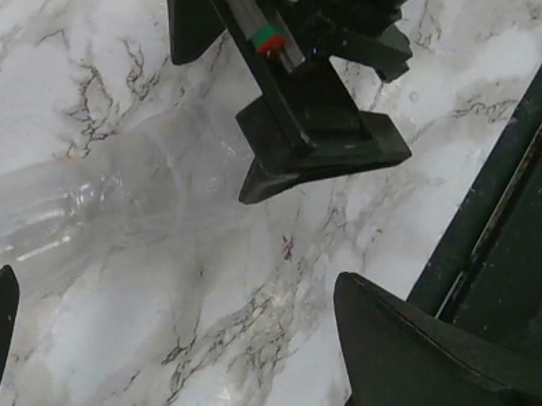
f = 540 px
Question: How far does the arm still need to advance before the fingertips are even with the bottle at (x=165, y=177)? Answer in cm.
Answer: Approx. 13.2 cm.

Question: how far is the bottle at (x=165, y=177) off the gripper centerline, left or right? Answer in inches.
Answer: 0.5 in to the left, roughly.

